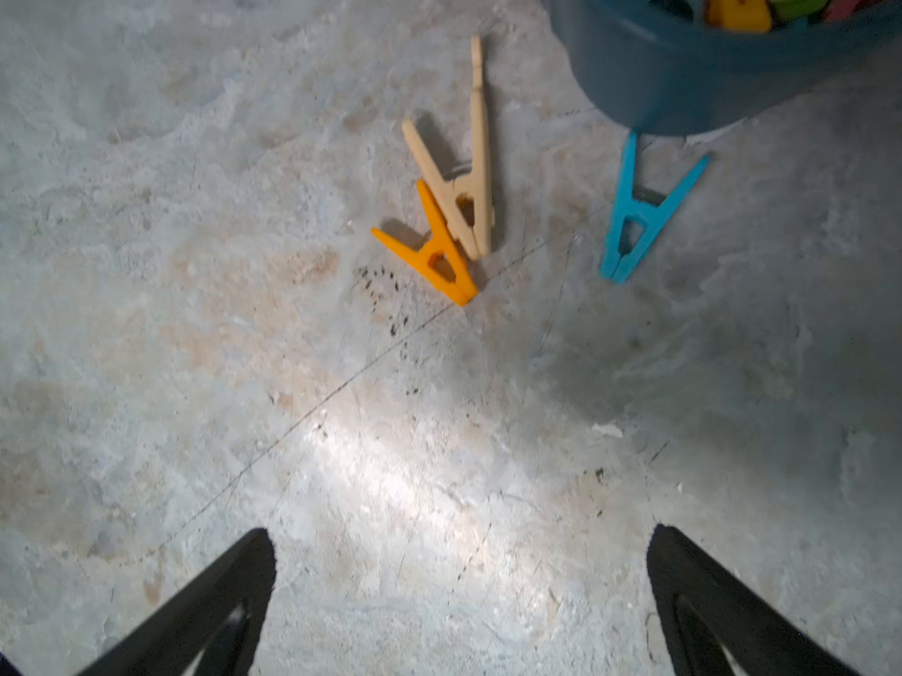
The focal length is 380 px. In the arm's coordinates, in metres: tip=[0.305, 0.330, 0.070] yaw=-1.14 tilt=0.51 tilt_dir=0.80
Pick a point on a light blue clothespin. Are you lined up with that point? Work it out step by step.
Light blue clothespin: pixel (630, 209)
Where the gripper would land: (481, 467)
Error right in the image ≈ 0.056 m
Error up in the image ≈ 0.094 m
Image right, in the arm's axes = (cos(yaw), sin(yaw)) = (cos(-1.14), sin(-1.14)) = (0.418, -0.909)
Image up, in the arm's axes = (-sin(yaw), cos(yaw)) = (0.909, 0.418)
Move = error right × image right + error up × image up = 0.056 × (0.418, -0.909) + 0.094 × (0.909, 0.418) = (0.109, -0.012) m
Goal = tip + move = (0.305, 0.330) + (0.109, -0.012) = (0.414, 0.318) m
Distance to move = √(0.109² + (-0.012)²) = 0.110 m
Lined up (within 0.02 m)? 0.110 ≥ 0.02, so no
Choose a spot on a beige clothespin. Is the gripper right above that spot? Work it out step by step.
Beige clothespin: pixel (468, 188)
Where the gripper would land: (481, 467)
Error right in the image ≈ -0.003 m
Error up in the image ≈ 0.103 m
Image right, in the arm's axes = (cos(yaw), sin(yaw)) = (cos(-1.14), sin(-1.14)) = (0.418, -0.909)
Image up, in the arm's axes = (-sin(yaw), cos(yaw)) = (0.909, 0.418)
Move = error right × image right + error up × image up = -0.003 × (0.418, -0.909) + 0.103 × (0.909, 0.418) = (0.092, 0.046) m
Goal = tip + move = (0.305, 0.330) + (0.092, 0.046) = (0.397, 0.376) m
Distance to move = √(0.092² + 0.046²) = 0.103 m
Lined up (within 0.02 m)? 0.103 ≥ 0.02, so no
